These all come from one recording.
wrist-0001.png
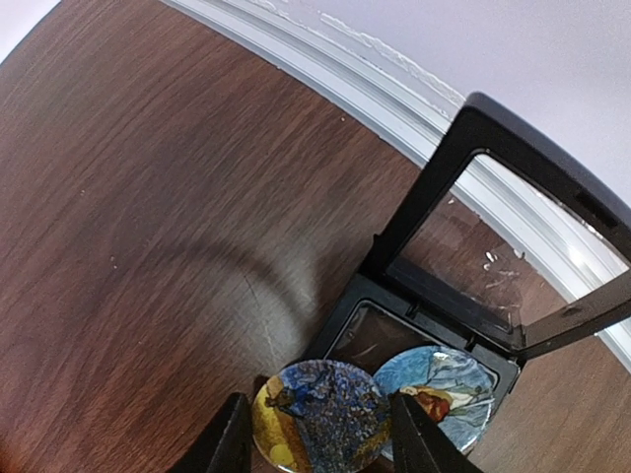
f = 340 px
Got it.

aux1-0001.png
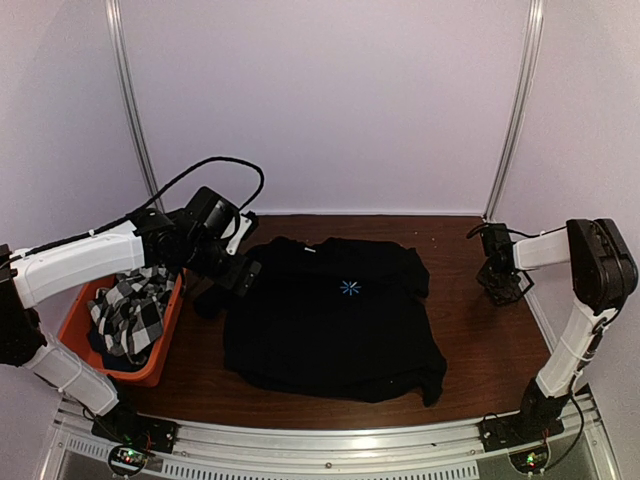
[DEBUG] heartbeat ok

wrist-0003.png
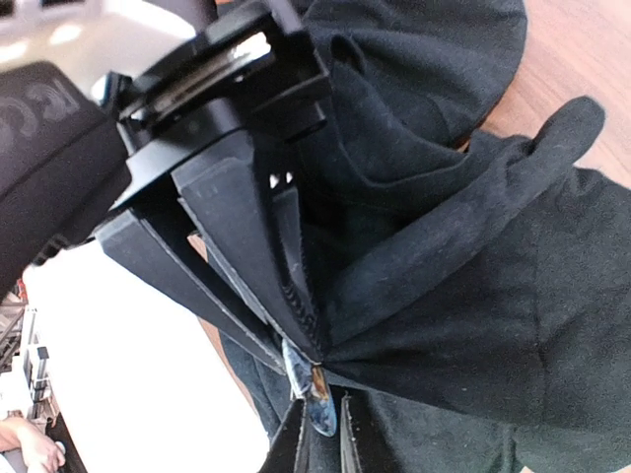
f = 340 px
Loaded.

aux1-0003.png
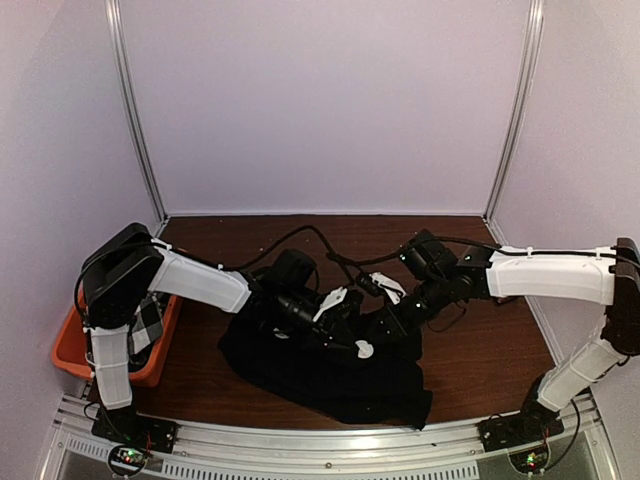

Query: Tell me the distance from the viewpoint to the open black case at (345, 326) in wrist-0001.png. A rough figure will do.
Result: It's 4 inches away.
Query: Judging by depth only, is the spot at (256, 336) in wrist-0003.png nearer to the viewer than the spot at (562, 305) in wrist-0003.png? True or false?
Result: true
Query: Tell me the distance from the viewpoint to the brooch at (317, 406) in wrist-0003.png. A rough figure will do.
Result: Maybe 4 inches.
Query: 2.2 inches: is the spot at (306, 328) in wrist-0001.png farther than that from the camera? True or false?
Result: true
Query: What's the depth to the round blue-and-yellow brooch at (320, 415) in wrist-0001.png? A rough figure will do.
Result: It's about 3 inches away.
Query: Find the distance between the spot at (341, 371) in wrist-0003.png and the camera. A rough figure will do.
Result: 5 inches or so.
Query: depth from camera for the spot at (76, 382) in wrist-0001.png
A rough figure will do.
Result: Roughly 4 inches.
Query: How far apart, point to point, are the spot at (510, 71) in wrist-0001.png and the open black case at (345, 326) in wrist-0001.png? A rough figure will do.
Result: Around 5 inches.
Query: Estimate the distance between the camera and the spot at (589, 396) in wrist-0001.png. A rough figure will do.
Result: Somewhere near 4 inches.
